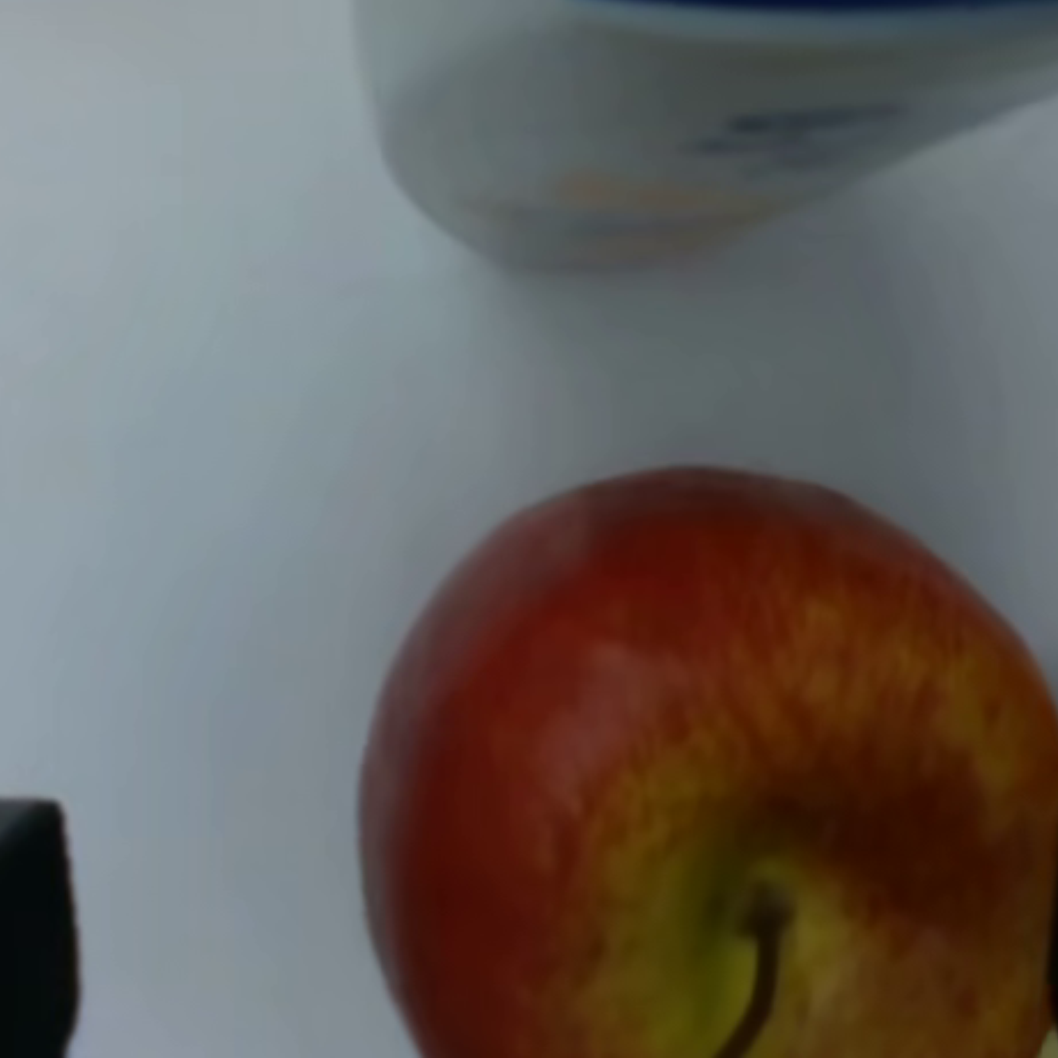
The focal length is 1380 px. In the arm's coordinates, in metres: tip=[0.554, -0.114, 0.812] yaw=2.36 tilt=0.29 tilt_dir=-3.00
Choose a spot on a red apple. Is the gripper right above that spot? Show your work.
Red apple: at (710, 763)
Spot straight below the gripper: (567, 843)
Gap right in the picture ≈ 0.013 m
Gap up in the picture ≈ 0.007 m
Picture right, in the arm's axes = (cos(yaw), sin(yaw)) = (cos(2.36), sin(2.36)) = (-0.710, 0.704)
Picture up, in the arm's axes = (-sin(yaw), cos(yaw)) = (-0.704, -0.710)
Move = gap right × picture right + gap up × picture up = 0.013 × (-0.710, 0.704) + 0.007 × (-0.704, -0.710) = (-0.014, 0.004) m
Target = tip + move = (0.554, -0.114) + (-0.014, 0.004) = (0.540, -0.110) m
Length of the move = √((-0.014)² + 0.004²) = 0.015 m
Lined up (within 0.02 m)? 0.015 < 0.02, so yes
